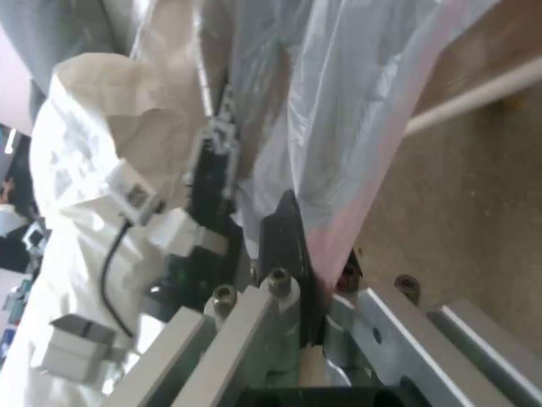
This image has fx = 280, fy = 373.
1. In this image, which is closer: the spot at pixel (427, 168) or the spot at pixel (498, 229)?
The spot at pixel (498, 229) is closer to the camera.
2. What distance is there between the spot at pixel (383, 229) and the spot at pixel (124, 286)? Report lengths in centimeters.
They're about 51.2 centimeters apart.
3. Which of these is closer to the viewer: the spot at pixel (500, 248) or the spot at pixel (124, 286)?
Going with the spot at pixel (124, 286).
